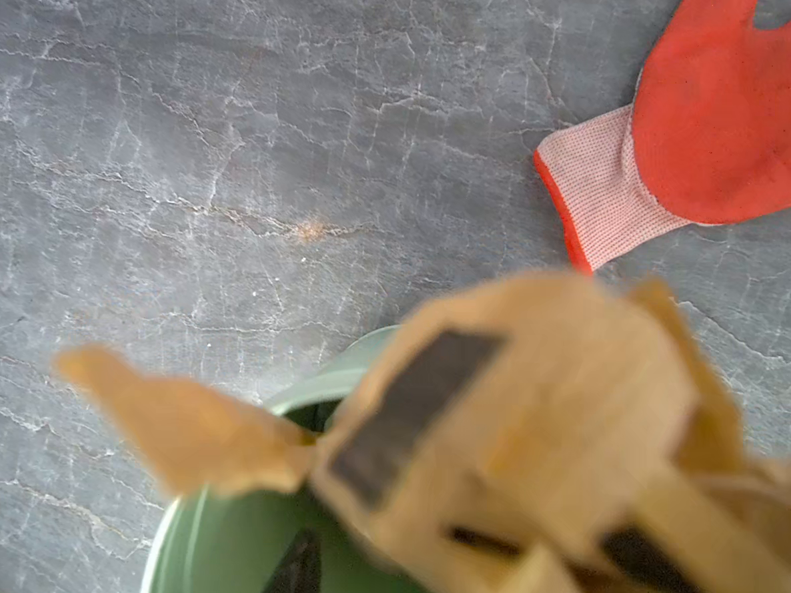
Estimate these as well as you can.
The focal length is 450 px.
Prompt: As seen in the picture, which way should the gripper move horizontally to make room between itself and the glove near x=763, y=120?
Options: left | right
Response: left

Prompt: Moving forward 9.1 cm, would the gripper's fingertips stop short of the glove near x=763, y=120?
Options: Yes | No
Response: Yes

